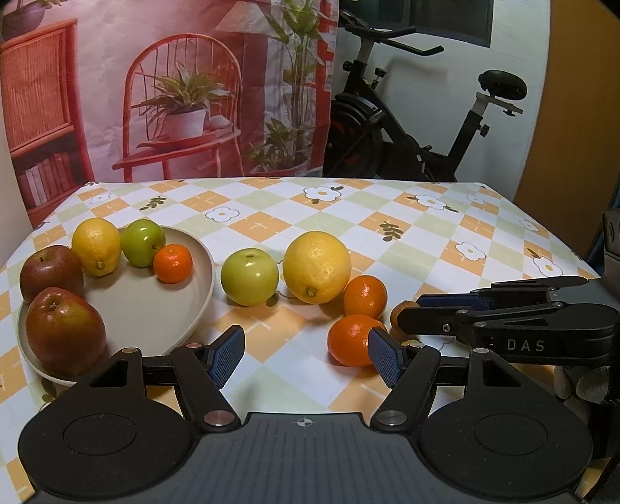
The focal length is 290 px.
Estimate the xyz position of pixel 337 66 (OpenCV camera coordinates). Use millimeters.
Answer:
(137, -916, 1236)

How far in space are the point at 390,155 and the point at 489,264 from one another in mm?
1091

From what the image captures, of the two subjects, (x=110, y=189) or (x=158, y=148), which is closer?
(x=110, y=189)

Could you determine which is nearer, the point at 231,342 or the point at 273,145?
the point at 231,342

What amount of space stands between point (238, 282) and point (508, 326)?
0.183 m

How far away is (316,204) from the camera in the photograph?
40.7 cm

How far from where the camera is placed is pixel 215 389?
0.071 m

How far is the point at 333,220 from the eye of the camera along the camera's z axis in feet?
1.227

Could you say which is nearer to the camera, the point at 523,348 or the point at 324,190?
the point at 523,348

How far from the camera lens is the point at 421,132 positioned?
4.484ft

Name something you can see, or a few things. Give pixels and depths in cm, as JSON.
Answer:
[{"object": "small mandarin", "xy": [173, 263], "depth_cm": 23.6}, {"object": "big yellow citrus", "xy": [316, 267], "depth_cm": 21.8}, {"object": "green apple", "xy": [142, 242], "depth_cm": 24.0}, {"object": "beige plate", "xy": [155, 310], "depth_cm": 21.6}, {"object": "lemon", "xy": [95, 246], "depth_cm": 21.5}, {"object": "exercise bike", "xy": [384, 121], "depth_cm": 122.1}]

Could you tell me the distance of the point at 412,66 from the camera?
123.5 cm

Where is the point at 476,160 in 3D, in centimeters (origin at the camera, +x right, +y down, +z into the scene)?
(83.9, -46.6, 125.6)

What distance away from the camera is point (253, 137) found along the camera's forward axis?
3.316ft

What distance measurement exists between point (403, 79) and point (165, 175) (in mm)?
1257

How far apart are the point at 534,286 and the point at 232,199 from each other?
37.9 centimetres

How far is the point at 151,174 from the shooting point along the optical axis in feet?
2.494

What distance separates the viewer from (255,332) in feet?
0.711
